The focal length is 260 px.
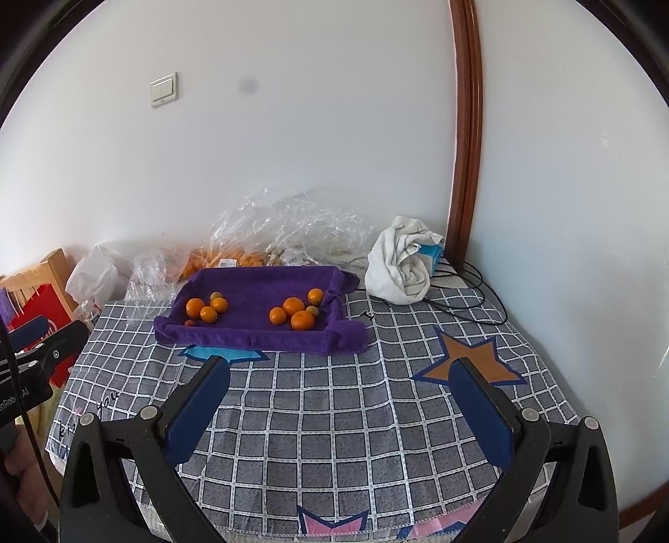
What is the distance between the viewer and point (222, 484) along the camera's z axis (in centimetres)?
22.1

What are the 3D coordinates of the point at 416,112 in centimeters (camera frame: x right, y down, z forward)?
(20.0, -44.6, 54.0)

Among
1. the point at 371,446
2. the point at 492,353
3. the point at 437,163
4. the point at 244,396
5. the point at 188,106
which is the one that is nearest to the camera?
the point at 371,446

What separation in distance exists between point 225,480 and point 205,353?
0.23m

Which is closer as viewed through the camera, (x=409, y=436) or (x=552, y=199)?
(x=409, y=436)

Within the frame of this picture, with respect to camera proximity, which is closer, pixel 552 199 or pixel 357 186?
pixel 552 199

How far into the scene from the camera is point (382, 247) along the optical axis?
0.54 meters

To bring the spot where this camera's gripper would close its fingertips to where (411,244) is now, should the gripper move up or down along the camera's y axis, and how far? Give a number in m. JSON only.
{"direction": "up", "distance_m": 0.120}

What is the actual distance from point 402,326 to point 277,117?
0.56 meters

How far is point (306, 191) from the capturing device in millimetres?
635

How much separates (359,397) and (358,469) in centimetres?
11.1

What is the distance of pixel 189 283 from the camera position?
0.50m

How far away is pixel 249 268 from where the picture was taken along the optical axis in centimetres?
57.2

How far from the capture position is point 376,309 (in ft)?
1.63

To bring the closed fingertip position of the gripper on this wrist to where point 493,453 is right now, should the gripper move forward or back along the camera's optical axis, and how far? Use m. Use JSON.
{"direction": "back", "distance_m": 0.067}

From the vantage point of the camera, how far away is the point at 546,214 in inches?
14.49

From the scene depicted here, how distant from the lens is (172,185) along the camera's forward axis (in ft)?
1.86

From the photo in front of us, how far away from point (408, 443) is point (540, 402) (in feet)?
0.81

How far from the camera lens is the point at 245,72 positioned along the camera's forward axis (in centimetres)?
43.6

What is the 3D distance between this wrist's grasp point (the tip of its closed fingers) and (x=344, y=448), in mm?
222

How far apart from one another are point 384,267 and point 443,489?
0.40 metres

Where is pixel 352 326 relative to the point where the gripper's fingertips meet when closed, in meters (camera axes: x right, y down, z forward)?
(0.020, 0.030, 0.279)

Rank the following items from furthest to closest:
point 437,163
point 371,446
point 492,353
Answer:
point 437,163
point 492,353
point 371,446

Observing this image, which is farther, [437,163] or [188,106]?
[437,163]

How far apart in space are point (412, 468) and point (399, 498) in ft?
0.14

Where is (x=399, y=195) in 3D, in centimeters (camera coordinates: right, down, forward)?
(16.3, -24.5, 66.4)

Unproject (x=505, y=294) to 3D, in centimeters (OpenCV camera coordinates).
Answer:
(40.2, 2.5, 53.3)
